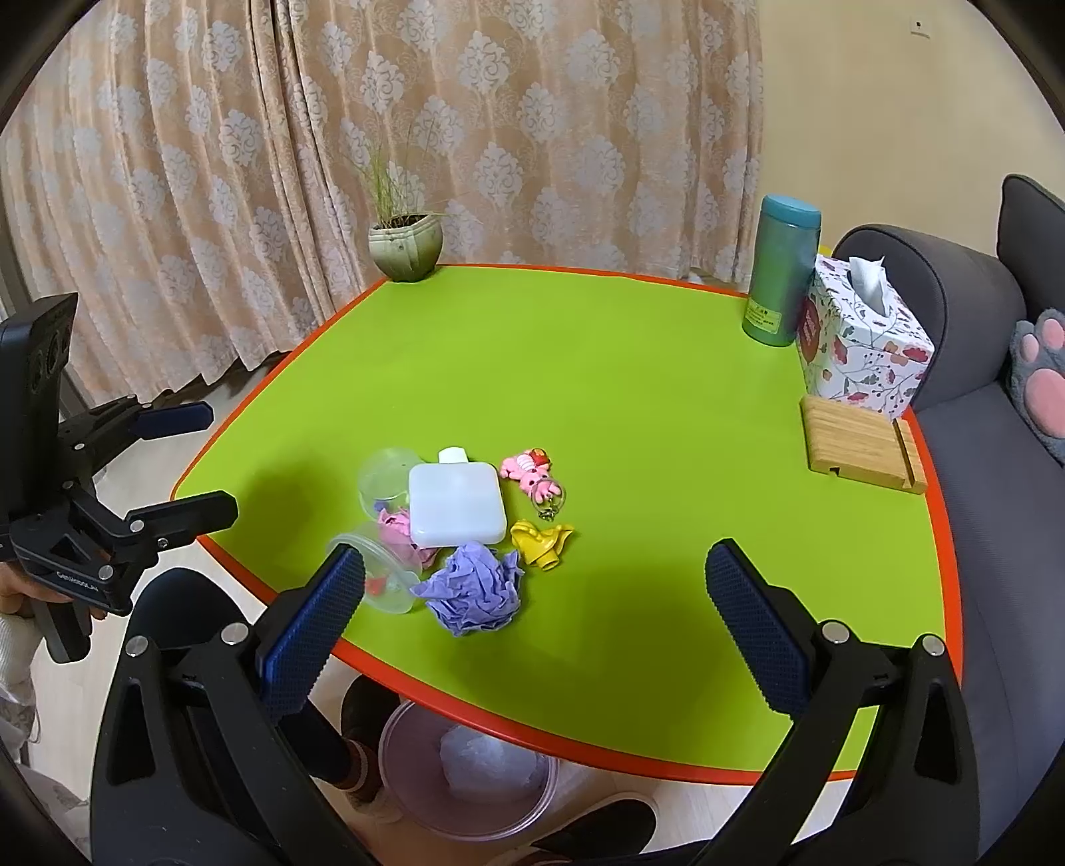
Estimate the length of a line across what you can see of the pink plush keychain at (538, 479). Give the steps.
Actual size ≈ 4.7 cm
Edges: (514, 455), (562, 504)
Size in the image = √((562 − 514)² + (504 − 455)²) = 69 px
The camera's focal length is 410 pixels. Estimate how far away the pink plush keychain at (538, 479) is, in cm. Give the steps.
Distance from the camera = focal length × actual size / size in the image = 410 × 4.7 / 69 = 27.9 cm
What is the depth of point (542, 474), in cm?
27.7
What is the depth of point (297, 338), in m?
1.116
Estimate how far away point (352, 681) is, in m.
0.575
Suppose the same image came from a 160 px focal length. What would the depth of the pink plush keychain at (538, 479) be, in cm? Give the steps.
Distance from the camera = focal length × actual size / size in the image = 160 × 4.7 / 69 = 10.9 cm
